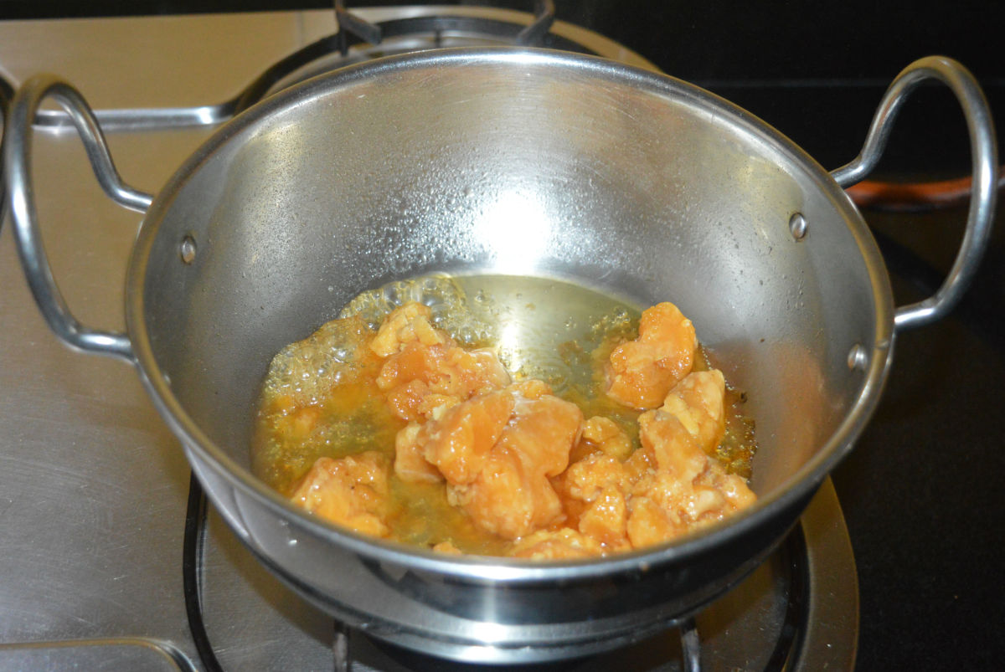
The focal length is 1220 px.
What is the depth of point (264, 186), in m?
0.41
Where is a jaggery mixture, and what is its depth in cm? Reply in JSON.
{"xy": [506, 431], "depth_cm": 36.8}
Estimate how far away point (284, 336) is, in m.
0.43
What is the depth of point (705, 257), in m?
0.44
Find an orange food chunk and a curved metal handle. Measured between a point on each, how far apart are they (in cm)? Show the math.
Orange food chunk: pixel (652, 359), depth ~ 41.5 cm
Curved metal handle: pixel (978, 181), depth ~ 33.4 cm
Difference across the image ~ 9.3 cm
Depth difference = 41.5 - 33.4 = 8.1 cm
Straight-line distance = sqrt(difference across the image**2 + depth difference**2) = sqrt(9.3**2 + 8.1**2) = 12.3 cm
